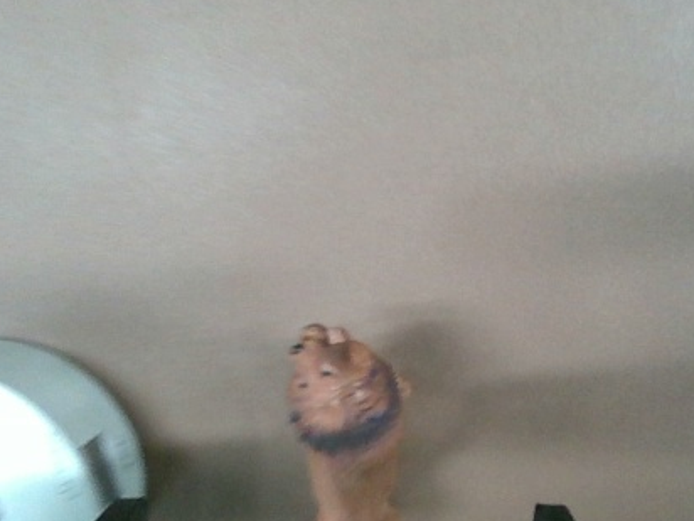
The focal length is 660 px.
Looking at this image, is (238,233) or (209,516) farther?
(209,516)

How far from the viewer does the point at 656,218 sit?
22.9 cm

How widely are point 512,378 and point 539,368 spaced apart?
0.011 metres

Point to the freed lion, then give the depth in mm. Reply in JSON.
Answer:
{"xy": [346, 449], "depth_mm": 197}

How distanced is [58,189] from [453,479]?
0.195m

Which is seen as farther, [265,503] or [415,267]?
[265,503]

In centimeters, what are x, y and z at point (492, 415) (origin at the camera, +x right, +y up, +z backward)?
(5.7, -6.1, -25.1)

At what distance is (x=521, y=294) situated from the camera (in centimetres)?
24.1

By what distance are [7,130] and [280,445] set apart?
0.164m

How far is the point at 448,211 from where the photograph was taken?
240 mm

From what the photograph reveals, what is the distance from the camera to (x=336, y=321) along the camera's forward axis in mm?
254

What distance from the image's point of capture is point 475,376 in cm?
24.9

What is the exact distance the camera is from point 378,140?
0.788 ft

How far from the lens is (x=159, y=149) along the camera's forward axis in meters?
0.254

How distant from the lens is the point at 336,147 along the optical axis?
0.243 m

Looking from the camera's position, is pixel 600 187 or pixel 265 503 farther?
pixel 265 503

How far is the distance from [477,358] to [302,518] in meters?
0.102

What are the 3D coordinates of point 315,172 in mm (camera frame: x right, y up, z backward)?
(-11, 32, -246)
